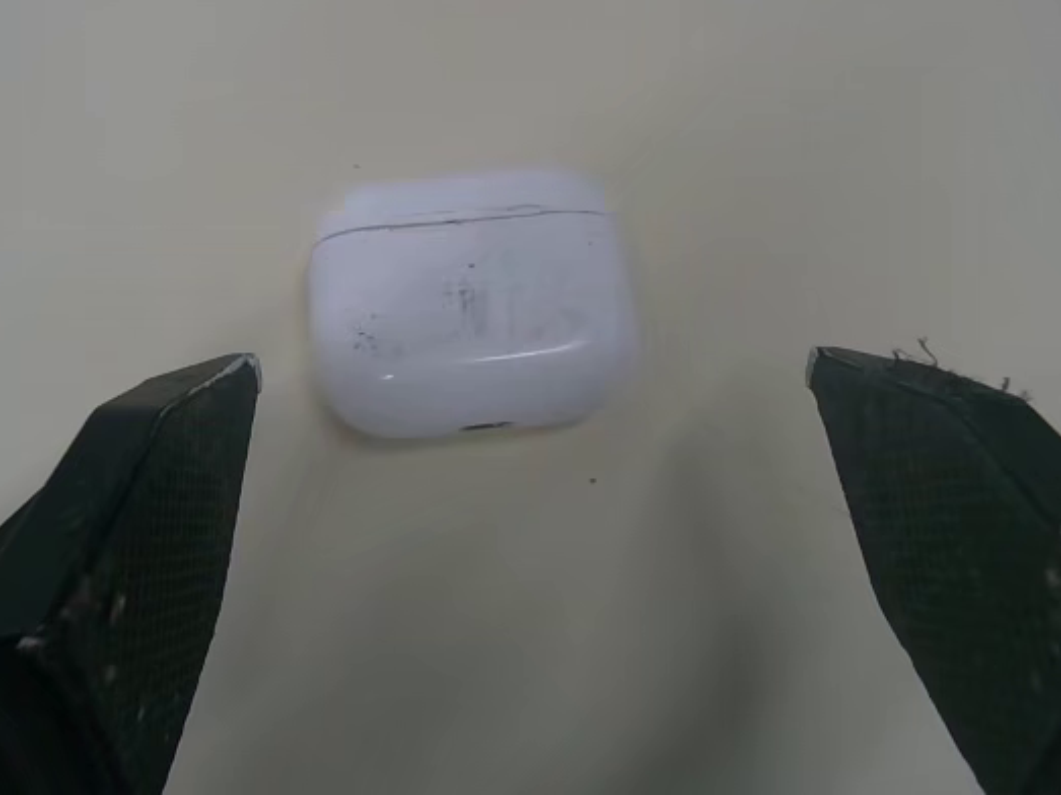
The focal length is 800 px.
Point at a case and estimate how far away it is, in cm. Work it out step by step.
Location: (465, 311)
Edges: (309, 319), (631, 290)
Size in the image = sqrt((631 - 309)**2 + (319 - 290)**2) = 323 px
True size ~ 4.4 cm
Depth = focal length * true size / size in the image = 800 * 4.4 / 323 = 10.9 cm
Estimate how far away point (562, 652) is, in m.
0.10
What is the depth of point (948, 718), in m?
0.07
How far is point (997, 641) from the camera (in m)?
0.07
